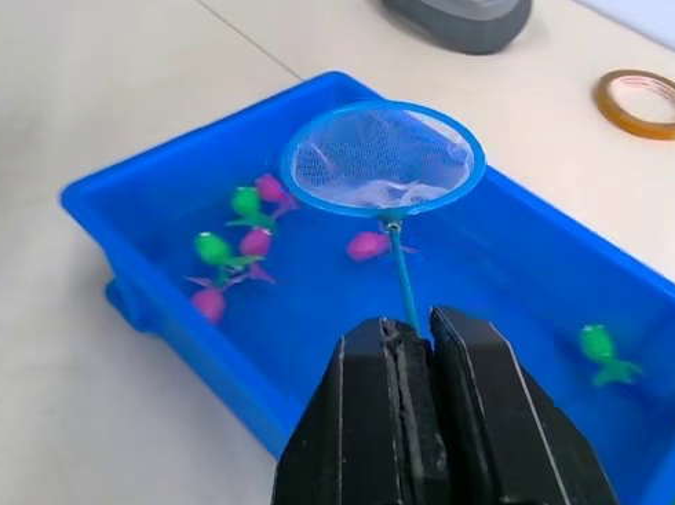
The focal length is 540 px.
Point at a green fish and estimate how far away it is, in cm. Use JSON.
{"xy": [595, 344], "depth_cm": 29.9}
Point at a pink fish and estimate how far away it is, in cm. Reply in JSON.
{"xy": [367, 245], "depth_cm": 32.8}
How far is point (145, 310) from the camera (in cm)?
28.8
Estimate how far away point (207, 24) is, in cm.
52.4
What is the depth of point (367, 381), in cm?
6.8
